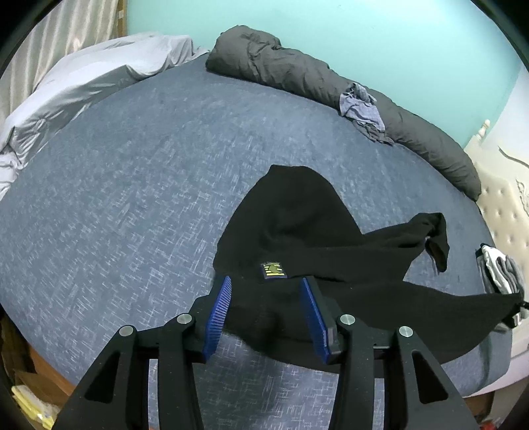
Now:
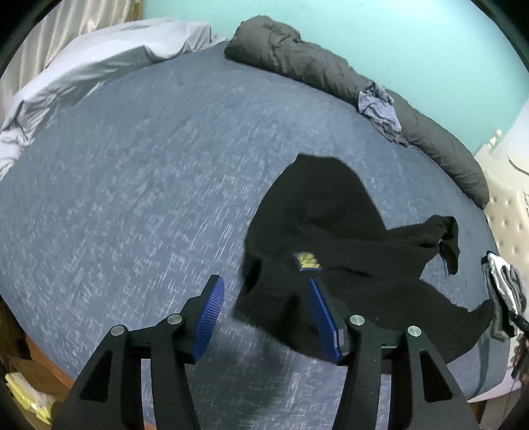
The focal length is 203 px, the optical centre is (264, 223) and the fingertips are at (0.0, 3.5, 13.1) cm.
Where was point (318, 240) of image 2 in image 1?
[290, 250]
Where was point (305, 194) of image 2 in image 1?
[277, 205]
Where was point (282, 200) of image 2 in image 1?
[252, 213]
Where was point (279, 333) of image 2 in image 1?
[250, 339]
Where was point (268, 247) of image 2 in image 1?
[237, 260]
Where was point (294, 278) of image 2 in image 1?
[263, 287]
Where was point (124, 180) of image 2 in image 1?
[109, 203]
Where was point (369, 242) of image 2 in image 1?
[343, 248]
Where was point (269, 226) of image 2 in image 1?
[240, 239]
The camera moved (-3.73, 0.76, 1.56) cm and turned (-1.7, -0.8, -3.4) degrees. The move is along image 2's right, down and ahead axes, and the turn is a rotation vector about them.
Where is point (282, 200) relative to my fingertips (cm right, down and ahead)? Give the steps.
In image 1: (252, 213)
Lens distortion: small
Corrected for the turn = (252, 213) rotated by (1.7, 0.8, 3.4) degrees = (256, 206)
Shift in x = 256 − 282 = -26 px
Pixels from centre = 256 − 264 = -8 px
Depth = (focal length × move right − pixels from centre × move ahead) ÷ shift = (203 × (-3.73) − (-8) × 1.56) ÷ (-26) = (-757.19 − (-12.48)) ÷ (-26) = -744.71 ÷ (-26) = 28.6 cm
Right of the camera = (x − centre x) × depth ÷ focal length = (282 − 264) × 28.6 ÷ 203 = 2.5 cm
Down from the camera = (y − centre y) × depth ÷ focal length = (200 − 223) × 28.6 ÷ 203 = -3.2 cm
Offset = (right, down, depth) − fingertips = (2.5, -3.2, 28.6) − (0.0, 3.5, 13.1) = (2.5, -6.7, 15.5) cm
Between the fingers? no
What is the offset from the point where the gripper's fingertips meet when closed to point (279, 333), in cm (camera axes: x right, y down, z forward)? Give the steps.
In image 1: (250, 339)
Lens distortion: too large to triangulate
Depth ≈ 19.7 cm
Right of the camera ≈ 1.6 cm
Down from the camera ≈ 11.9 cm
Offset = (right, down, depth) − fingertips = (1.6, 11.9, 19.7) − (0.0, 3.5, 13.1) = (1.6, 8.4, 6.6) cm
Between the fingers? no
